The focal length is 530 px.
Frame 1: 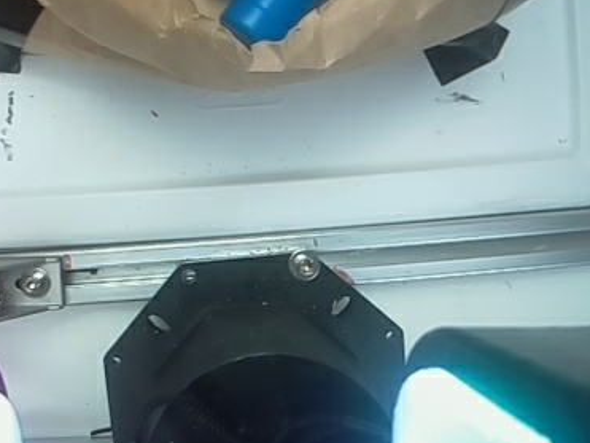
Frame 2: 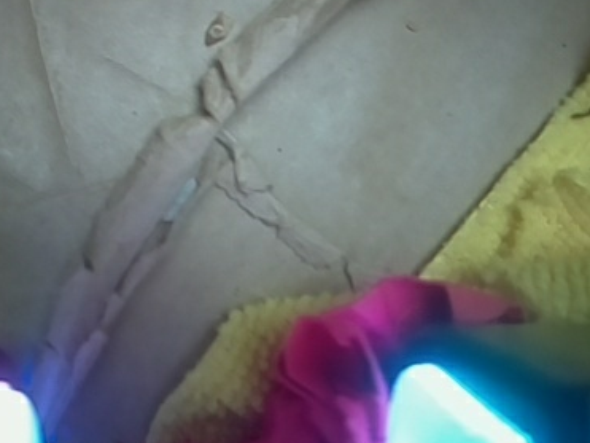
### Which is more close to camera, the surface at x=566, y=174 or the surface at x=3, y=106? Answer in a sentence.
The surface at x=3, y=106 is closer to the camera.

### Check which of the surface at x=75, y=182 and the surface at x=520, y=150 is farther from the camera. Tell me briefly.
The surface at x=520, y=150.

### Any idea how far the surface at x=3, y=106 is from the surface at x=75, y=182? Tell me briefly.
Around 1.4 cm.

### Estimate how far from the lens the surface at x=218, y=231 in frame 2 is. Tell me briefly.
Approximately 7.5 cm.

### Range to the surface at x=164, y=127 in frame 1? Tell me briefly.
Roughly 27.9 cm.

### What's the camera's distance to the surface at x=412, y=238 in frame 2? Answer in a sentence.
It's 8.6 cm away.

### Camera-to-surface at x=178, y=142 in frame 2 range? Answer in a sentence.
It's roughly 7.1 cm from the lens.

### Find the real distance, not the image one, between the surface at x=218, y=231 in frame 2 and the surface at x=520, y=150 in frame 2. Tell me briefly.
~5.2 cm

